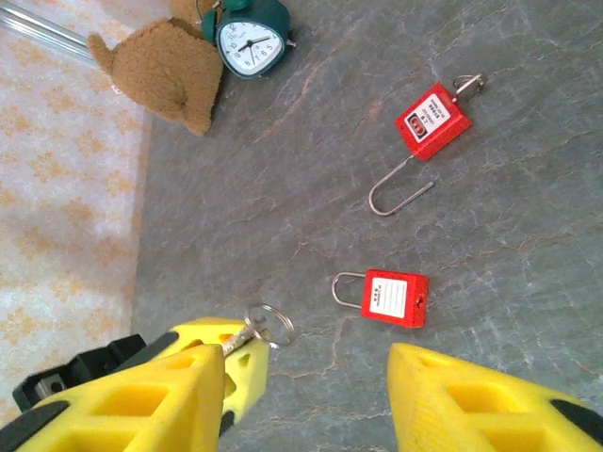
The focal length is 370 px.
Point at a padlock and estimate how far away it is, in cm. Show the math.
Pixel: (394, 296)
Edge pixels: (376, 319), (382, 270)
Apparent size = sqrt((382 - 376)^2 + (319 - 270)^2) = 49 px
True size ≈ 3.8 cm
Distance from the camera = focal length * true size / apparent size = 370 * 3.8 / 49 = 28.7 cm
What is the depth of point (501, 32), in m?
0.27
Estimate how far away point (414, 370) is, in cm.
7.5
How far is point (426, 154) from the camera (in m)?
0.29
